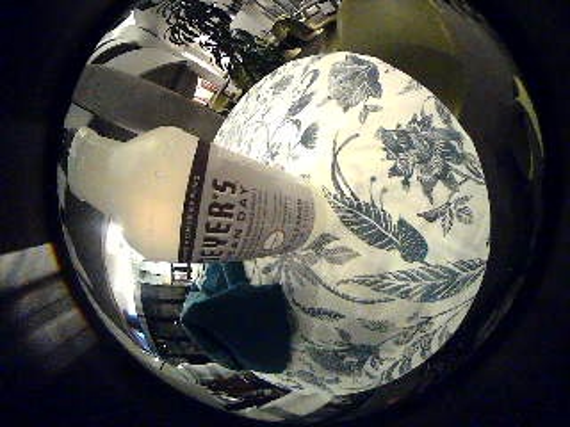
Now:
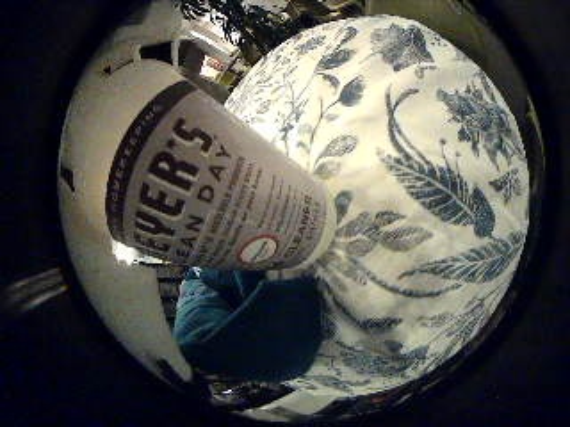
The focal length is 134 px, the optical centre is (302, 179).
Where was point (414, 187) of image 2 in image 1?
[345, 217]
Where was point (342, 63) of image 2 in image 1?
[305, 106]
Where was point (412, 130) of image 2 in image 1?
[348, 172]
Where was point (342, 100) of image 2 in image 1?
[303, 142]
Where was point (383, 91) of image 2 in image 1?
[332, 136]
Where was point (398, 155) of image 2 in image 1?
[335, 192]
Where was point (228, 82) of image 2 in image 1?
[222, 105]
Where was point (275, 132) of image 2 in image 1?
hidden
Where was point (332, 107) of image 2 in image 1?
[295, 148]
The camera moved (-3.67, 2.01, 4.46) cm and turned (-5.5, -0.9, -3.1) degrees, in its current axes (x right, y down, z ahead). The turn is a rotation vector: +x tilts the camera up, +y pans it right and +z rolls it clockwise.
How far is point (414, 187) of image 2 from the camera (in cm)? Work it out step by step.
Same point in image 1: (345, 217)
Lens distortion: too large to triangulate
Depth ≈ 7.5 cm
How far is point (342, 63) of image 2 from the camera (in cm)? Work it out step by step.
Same point in image 1: (305, 106)
Lens distortion: too large to triangulate
Depth ≈ 13.6 cm
